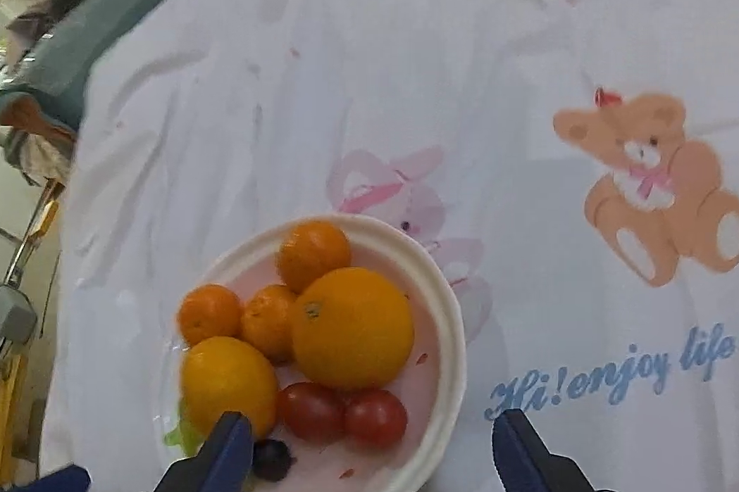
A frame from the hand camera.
> To grab the bear from the side while staying clear of the red tomato at <375, 421>, approach from its right or left side, camera's view?
right
> A scan reads the image's pixels row by row starting from the top. Which does it reach first, the bear or the red tomato at <375, 421>?
the bear
> In 'from the camera, the red tomato at <375, 421> is on the ___ of the bear', which option is incorrect, right or left?
right
> Compared with the bear, does the red tomato at <375, 421> have more room between it and the photo's bottom edge?
no
